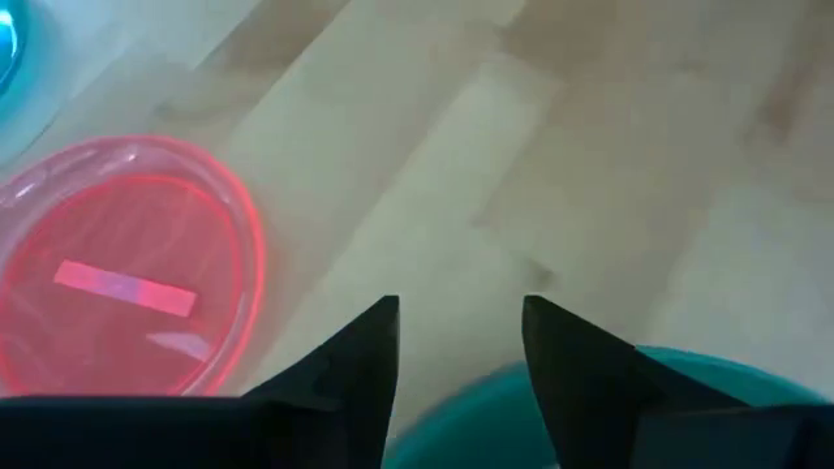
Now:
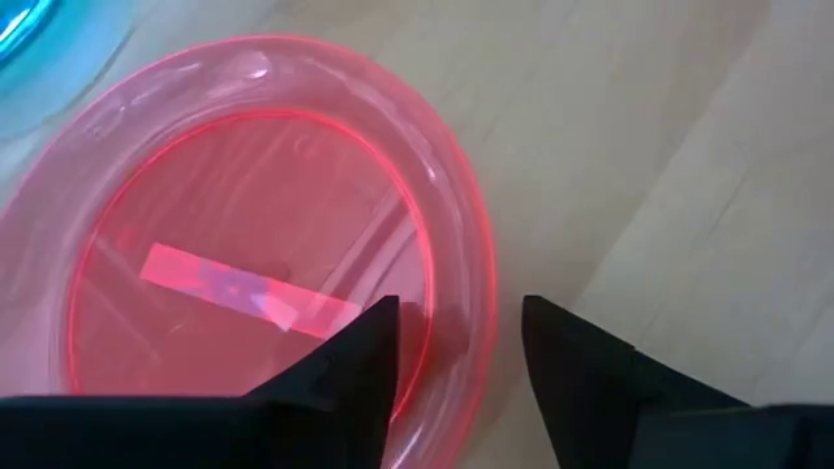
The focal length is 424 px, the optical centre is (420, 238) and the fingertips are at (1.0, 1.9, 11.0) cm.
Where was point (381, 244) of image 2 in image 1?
[212, 259]
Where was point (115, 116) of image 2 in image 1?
[39, 181]
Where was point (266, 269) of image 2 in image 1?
[140, 274]
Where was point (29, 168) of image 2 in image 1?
out of view
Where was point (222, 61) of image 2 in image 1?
[109, 150]
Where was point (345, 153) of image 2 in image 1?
[189, 202]
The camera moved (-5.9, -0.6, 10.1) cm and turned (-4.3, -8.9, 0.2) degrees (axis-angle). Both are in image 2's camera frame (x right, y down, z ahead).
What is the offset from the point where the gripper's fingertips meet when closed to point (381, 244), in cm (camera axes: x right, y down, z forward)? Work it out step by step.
Same point in image 1: (212, 259)
Lens distortion: small
Corrected for the turn = (212, 259) rotated by (4.3, 8.9, -0.2) degrees = (289, 227)
Parallax in x = 289 − 381 = -92 px
Pixels from centre = 289 − 420 = -131 px
Depth = (focal length × move right − pixels from centre × move ahead) ÷ parallax = (424 × (-5.9) − (-131) × 10.1) ÷ (-92) = (-2501.6 − (-1323.1)) ÷ (-92) = -1178.5 ÷ (-92) = 12.8 cm
Right of the camera = (x − centre x) × depth ÷ focal length = (381 − 420) × 12.8 ÷ 424 = -1.2 cm
Down from the camera = (y − centre y) × depth ÷ focal length = (244 − 238) × 12.8 ÷ 424 = 0.2 cm
Offset = (right, down, depth) − fingertips = (-1.2, 0.2, 12.8) − (1.0, 1.9, 11.0) = (-2.2, -1.7, 1.8) cm
Between the fingers? no
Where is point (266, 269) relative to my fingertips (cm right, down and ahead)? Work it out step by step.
Same point in image 1: (140, 274)
Lens distortion: small, but the point shifts too little to triangulate reliably
Estimated depth ≈ 13.1 cm
Right of the camera = (x − centre x) × depth ÷ focal length = (266 − 420) × 13.1 ÷ 424 = -4.8 cm
Down from the camera = (y − centre y) × depth ÷ focal length = (269 − 238) × 13.1 ÷ 424 = 1.0 cm
Offset = (right, down, depth) − fingertips = (-4.8, 1.0, 13.1) − (1.0, 1.9, 11.0) = (-5.8, -0.9, 2.1) cm
Between the fingers? no
